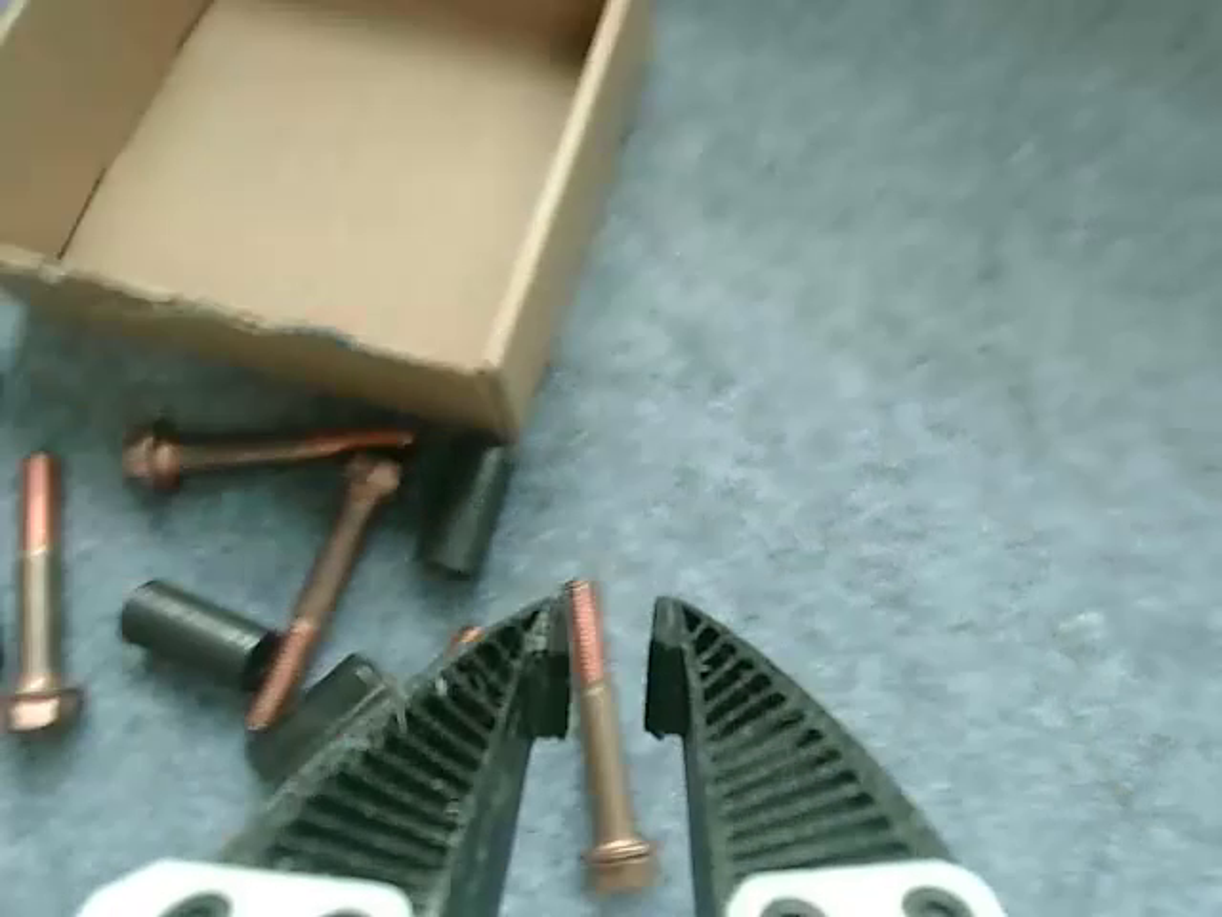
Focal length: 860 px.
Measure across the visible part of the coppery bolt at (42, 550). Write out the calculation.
True size: about 7.3 cm
Edge pixels: (42, 453), (42, 728)
Size in the image = 728 - 453 = 275 px
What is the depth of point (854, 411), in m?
0.250
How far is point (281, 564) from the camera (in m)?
0.231
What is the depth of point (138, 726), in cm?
21.7
